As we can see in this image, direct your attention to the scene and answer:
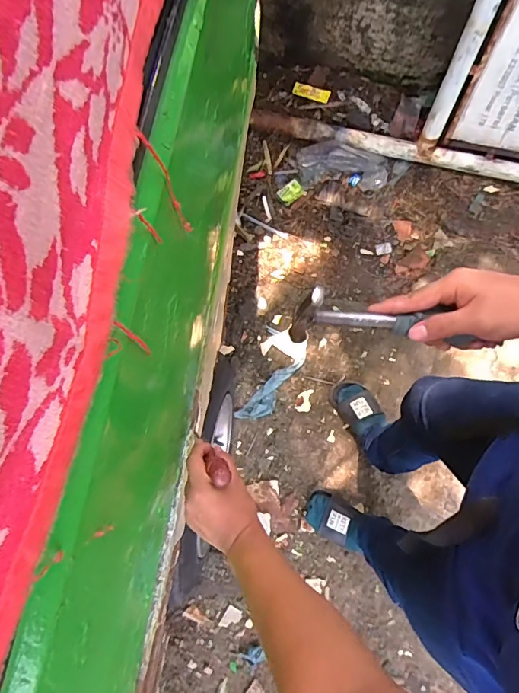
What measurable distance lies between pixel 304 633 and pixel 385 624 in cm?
92.5

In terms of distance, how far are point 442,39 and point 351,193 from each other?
0.504 m

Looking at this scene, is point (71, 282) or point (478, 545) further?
point (478, 545)

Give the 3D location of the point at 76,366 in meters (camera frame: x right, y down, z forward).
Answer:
(-0.128, 0.014, 0.313)

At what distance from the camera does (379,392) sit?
1262mm

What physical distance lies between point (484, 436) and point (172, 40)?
1.868 ft

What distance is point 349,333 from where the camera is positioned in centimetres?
133.1

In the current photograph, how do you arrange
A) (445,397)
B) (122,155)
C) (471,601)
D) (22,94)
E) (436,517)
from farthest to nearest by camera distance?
(436,517) > (445,397) > (471,601) > (122,155) > (22,94)

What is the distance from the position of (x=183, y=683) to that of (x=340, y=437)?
0.720m

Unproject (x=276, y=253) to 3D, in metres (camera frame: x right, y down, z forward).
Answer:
(0.054, -0.294, 1.411)

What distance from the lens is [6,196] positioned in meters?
0.241

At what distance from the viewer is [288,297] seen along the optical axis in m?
1.354

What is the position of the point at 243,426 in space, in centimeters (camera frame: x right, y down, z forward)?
(-4.6, 22.6, 126.0)

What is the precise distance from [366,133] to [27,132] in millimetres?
1351

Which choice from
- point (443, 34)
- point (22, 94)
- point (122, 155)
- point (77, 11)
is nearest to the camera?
point (22, 94)

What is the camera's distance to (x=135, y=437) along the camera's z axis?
0.554m

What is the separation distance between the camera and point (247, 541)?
1.585ft

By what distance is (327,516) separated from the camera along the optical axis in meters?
1.163

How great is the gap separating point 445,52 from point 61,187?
1.513m

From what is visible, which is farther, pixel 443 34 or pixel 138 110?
pixel 443 34

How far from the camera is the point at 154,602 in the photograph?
60.2cm

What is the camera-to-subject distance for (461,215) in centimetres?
140.2

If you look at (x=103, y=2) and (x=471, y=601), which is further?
(x=471, y=601)
